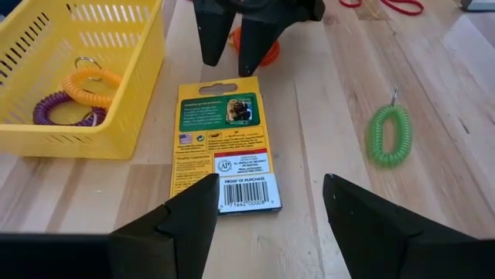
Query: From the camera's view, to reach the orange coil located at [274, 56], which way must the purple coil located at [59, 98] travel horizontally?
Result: right
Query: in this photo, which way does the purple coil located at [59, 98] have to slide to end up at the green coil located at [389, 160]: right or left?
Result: right
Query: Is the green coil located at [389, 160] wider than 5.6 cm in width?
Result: no
